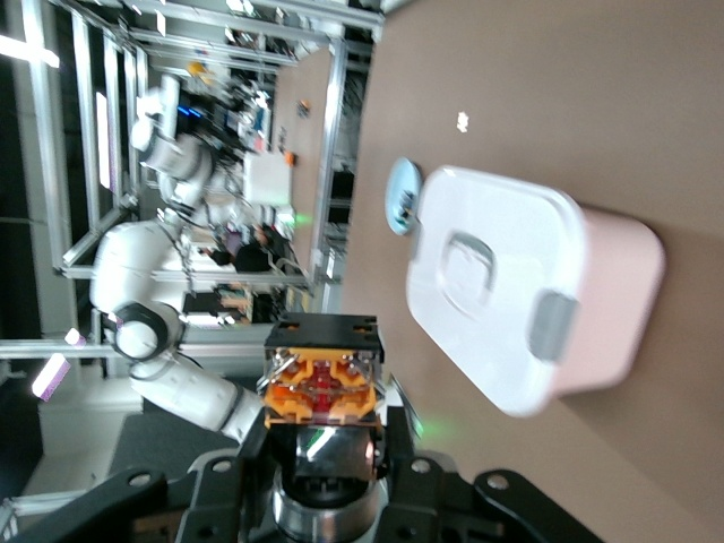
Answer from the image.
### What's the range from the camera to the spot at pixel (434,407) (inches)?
Around 36.5 inches.

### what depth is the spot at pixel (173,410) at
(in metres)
Close to 0.910 metres.

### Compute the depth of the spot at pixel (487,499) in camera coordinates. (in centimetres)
Somewhere near 10.3 centimetres.

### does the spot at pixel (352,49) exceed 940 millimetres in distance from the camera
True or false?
true

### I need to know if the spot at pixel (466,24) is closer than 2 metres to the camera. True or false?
true

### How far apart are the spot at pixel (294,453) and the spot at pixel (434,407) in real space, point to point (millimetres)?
~840 millimetres

